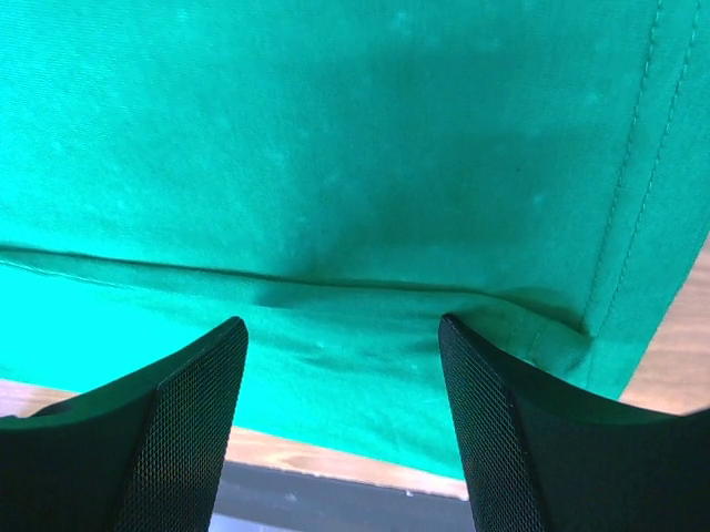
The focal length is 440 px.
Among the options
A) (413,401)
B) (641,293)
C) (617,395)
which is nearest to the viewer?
(641,293)

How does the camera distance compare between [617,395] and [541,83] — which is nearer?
[541,83]

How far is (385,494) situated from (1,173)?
0.26 meters

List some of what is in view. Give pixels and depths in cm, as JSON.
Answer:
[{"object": "stitched hem", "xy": [622, 222], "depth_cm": 11.0}]

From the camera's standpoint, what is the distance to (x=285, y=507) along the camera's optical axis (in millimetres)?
355

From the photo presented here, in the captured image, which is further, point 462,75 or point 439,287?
point 439,287

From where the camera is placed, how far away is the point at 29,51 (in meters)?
0.12

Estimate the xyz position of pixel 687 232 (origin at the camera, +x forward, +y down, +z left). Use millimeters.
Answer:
(107, -9, -82)

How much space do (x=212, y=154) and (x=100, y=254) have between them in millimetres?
83

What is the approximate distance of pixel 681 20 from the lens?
0.262 ft

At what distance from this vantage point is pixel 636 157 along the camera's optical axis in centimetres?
9.8

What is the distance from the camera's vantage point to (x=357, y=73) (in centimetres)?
10.1

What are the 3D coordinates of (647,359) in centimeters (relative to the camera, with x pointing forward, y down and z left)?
(14.1, 3.0, -9.5)

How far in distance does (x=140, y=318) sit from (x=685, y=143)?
0.20 m

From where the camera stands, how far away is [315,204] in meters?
0.13

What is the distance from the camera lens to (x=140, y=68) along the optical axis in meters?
0.12

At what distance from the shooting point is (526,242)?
0.397 feet

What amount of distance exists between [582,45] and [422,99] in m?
0.03
